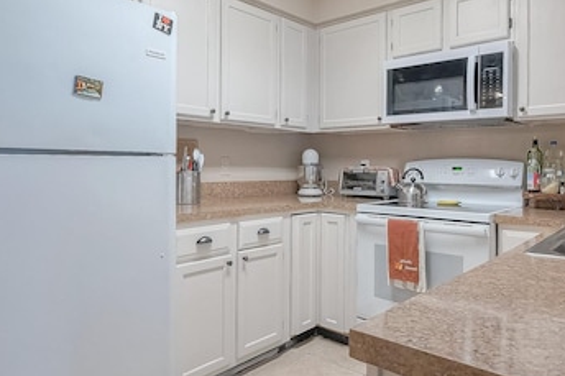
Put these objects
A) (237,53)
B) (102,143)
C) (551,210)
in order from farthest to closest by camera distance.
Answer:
(237,53)
(551,210)
(102,143)

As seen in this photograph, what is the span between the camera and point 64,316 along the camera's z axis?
145 centimetres

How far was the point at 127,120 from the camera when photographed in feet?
5.12

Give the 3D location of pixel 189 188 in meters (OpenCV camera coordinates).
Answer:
(-0.52, -0.01, 2.50)

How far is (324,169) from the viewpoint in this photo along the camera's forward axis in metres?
3.38

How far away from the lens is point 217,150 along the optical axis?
9.37ft

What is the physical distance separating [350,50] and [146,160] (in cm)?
174

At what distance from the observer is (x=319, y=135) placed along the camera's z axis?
341 centimetres

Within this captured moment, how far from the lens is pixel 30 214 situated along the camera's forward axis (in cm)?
136

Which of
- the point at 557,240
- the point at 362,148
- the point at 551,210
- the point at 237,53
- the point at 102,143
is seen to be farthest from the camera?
the point at 362,148

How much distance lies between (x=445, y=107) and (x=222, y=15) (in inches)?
54.5

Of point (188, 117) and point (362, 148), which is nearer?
point (188, 117)

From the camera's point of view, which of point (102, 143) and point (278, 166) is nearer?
point (102, 143)

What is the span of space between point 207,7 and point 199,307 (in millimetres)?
1602

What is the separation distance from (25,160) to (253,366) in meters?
1.60

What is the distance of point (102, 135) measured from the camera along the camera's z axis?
150cm

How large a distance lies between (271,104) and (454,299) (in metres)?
2.17

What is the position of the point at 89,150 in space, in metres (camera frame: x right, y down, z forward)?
(-0.63, -0.13, 1.47)

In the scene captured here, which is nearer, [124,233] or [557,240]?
[557,240]

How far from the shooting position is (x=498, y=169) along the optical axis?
2382 mm

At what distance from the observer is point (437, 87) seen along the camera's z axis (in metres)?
2.30

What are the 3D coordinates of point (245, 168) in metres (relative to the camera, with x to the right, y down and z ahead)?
(-0.25, -0.15, 3.03)

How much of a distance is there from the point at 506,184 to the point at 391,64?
99 centimetres
